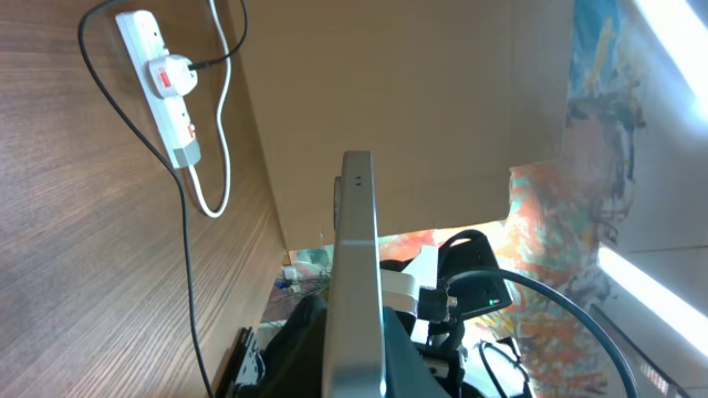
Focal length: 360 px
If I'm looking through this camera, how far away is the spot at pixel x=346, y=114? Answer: 897 mm
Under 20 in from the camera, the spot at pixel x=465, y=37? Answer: No
